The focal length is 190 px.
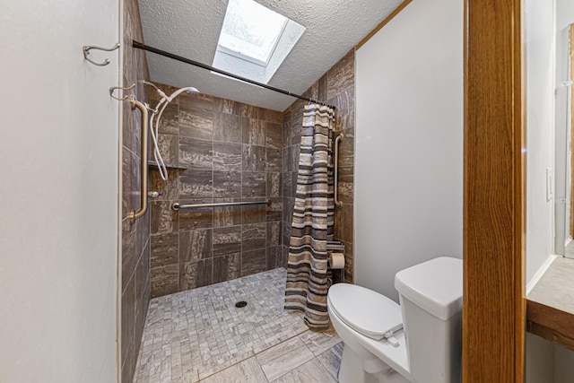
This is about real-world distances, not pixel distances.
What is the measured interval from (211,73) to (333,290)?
6.93 ft

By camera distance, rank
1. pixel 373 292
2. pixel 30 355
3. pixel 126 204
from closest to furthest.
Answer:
pixel 30 355 < pixel 126 204 < pixel 373 292

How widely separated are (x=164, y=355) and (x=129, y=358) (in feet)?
1.01

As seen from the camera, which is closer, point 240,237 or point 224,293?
point 224,293

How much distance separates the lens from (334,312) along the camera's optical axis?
1.09 metres

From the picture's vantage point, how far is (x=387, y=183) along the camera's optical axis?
52.1 inches

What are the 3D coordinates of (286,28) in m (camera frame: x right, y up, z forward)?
(0.00, 1.29, 1.51)

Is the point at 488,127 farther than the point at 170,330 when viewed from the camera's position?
No

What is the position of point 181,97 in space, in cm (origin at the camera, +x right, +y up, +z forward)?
(-112, 101, 204)

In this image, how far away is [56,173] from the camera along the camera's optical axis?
420 millimetres

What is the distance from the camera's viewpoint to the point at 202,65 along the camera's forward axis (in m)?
1.31

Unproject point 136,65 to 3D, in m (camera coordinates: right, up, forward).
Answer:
(-0.99, 0.83, 1.25)

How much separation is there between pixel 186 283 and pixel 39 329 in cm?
199

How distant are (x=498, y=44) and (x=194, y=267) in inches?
99.8

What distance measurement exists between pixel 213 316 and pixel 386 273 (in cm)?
148

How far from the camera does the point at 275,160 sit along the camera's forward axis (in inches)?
103

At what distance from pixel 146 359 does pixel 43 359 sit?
1265 mm

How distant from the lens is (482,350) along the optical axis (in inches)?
15.4

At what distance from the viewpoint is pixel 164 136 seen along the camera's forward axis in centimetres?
197

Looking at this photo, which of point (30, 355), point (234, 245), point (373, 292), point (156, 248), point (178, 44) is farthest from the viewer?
point (234, 245)

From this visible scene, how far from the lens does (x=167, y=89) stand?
6.68ft

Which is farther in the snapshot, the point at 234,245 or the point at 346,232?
the point at 234,245

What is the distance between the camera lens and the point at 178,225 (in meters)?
2.05
